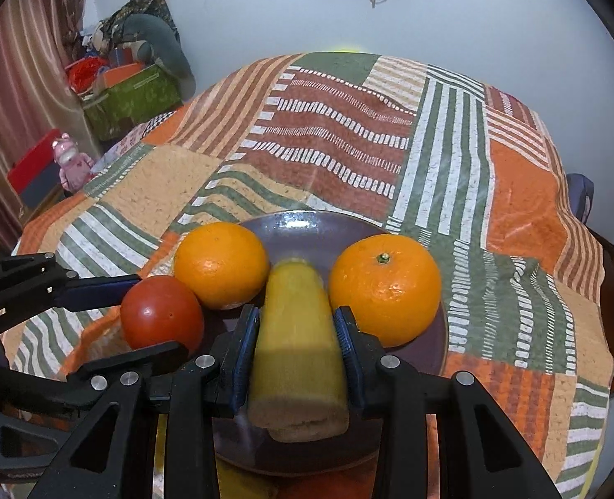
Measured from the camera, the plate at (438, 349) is 13.0 cm away.
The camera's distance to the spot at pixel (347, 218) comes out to 20.9 cm.
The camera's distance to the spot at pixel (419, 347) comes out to 13.7 cm.
